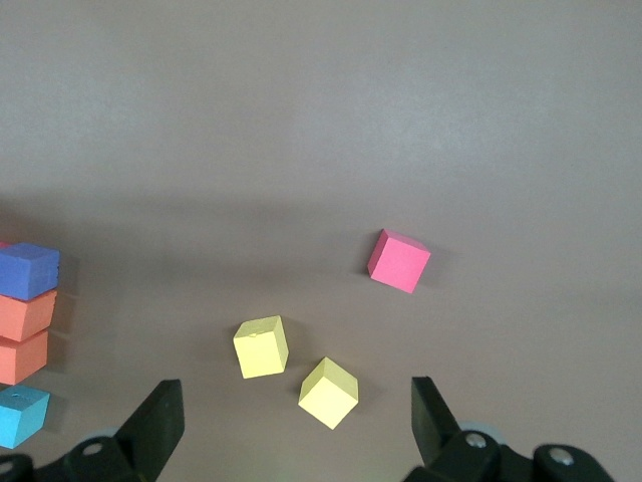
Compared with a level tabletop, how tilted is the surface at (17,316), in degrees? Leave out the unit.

8

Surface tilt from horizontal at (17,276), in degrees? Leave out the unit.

5

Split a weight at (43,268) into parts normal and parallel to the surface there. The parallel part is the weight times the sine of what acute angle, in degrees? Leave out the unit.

88

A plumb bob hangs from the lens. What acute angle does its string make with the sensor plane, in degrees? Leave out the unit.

78

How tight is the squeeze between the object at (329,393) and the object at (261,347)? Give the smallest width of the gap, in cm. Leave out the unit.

4

